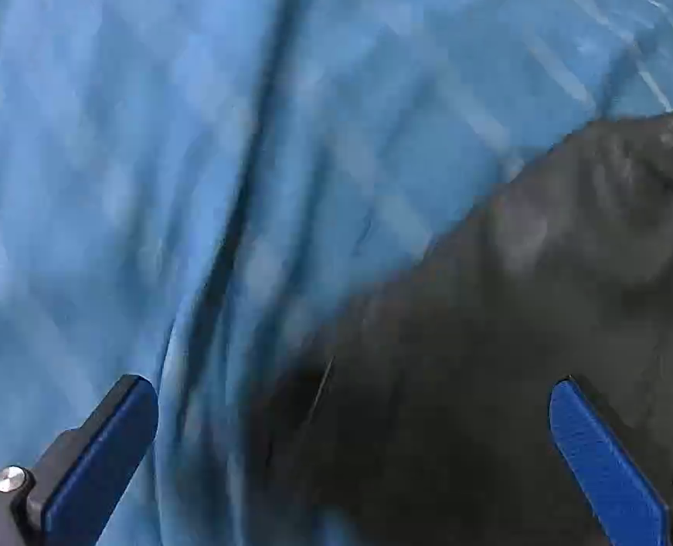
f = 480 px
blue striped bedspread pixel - column 134, row 116
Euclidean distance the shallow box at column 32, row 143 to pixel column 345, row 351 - No shallow box visible
